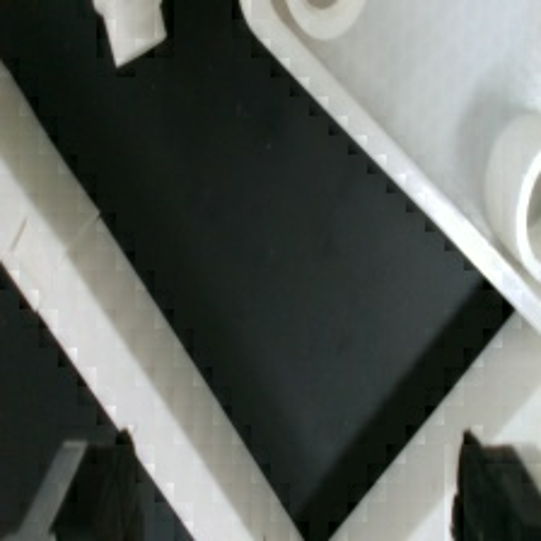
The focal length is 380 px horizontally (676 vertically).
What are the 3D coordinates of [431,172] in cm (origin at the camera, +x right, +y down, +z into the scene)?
(6.7, -2.3, 16.5)

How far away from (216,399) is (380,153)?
10.1 centimetres

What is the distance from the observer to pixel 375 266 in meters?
0.17

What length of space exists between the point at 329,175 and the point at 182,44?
7.0cm

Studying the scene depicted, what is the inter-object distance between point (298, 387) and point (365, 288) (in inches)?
1.70

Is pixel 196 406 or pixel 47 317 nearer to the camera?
pixel 47 317

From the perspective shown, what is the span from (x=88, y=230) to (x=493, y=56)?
0.564ft

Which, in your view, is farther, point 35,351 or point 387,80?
point 35,351

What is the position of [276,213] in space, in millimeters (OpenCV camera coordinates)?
(1, -13, 172)

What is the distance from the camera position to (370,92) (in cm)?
15.8

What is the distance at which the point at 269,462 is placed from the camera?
198 millimetres

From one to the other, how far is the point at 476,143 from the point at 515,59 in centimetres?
2.3

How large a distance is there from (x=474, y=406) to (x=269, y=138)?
11.5 centimetres

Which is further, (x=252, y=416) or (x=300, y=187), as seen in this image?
(x=252, y=416)

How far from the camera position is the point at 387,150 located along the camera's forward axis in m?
0.14

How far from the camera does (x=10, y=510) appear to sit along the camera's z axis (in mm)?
209

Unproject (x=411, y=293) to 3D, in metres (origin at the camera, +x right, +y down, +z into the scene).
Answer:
(0.064, 0.007, 0.177)

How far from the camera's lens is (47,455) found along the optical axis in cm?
20.1

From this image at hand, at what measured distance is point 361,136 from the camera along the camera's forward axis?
5.67 inches

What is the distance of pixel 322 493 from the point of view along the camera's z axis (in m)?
0.20

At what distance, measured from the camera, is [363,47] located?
155 mm
